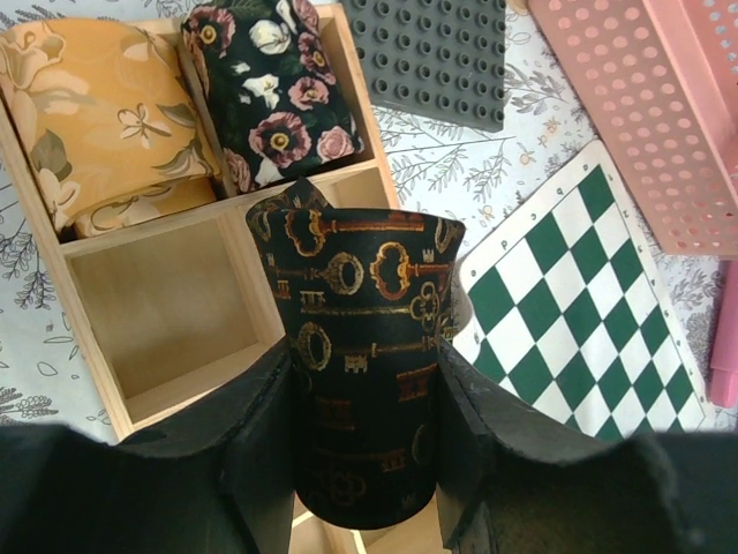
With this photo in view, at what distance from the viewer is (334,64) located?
0.821ft

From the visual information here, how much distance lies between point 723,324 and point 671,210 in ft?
0.552

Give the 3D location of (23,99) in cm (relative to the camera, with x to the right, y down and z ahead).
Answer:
(-12.1, -6.2, 17.3)

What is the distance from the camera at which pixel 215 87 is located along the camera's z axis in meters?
0.201

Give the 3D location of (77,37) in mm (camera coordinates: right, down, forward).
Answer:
(-104, -85, 176)

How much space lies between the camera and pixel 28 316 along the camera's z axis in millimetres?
226

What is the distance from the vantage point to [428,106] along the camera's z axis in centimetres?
32.2

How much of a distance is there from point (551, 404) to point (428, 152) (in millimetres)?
220

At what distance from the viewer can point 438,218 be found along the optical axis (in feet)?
0.365

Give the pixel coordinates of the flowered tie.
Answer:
[275, 92]

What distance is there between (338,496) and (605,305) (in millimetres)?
378

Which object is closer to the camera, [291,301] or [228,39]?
[291,301]

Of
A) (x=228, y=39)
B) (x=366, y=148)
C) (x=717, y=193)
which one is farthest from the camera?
(x=717, y=193)

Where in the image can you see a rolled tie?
[360,312]

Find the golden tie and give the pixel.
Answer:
(99, 115)

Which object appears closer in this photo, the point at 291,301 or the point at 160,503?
the point at 160,503

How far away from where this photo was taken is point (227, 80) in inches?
7.75

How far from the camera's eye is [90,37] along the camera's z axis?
178 millimetres

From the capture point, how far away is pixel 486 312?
14.07 inches
